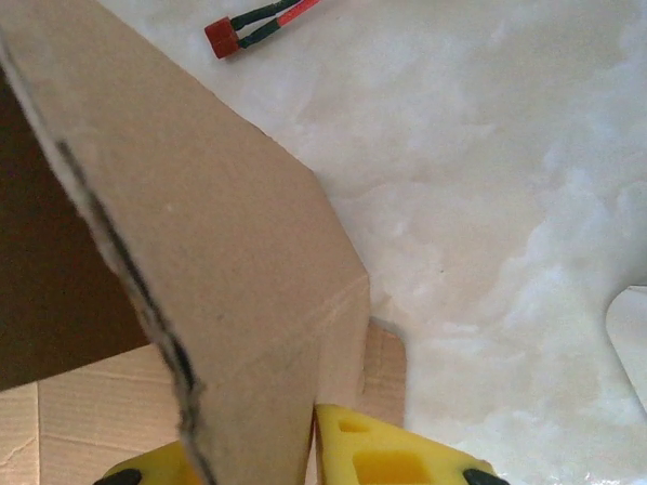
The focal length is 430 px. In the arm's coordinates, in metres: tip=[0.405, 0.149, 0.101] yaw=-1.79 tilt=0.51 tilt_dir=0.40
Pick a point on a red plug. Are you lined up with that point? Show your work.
Red plug: pixel (220, 33)
Spot straight below the gripper: (368, 339)
Error right in the image ≈ -0.060 m
Error up in the image ≈ 0.130 m
Image right, in the arm's axes = (cos(yaw), sin(yaw)) = (cos(-1.79), sin(-1.79)) = (-0.217, -0.976)
Image up, in the arm's axes = (-sin(yaw), cos(yaw)) = (0.976, -0.217)
Move = error right × image right + error up × image up = -0.060 × (-0.217, -0.976) + 0.130 × (0.976, -0.217) = (0.140, 0.030) m
Goal = tip + move = (0.405, 0.149) + (0.140, 0.030) = (0.545, 0.179) m
Distance to move = √(0.140² + 0.030²) = 0.143 m
Lined up (within 0.02 m)? 0.143 ≥ 0.02, so no
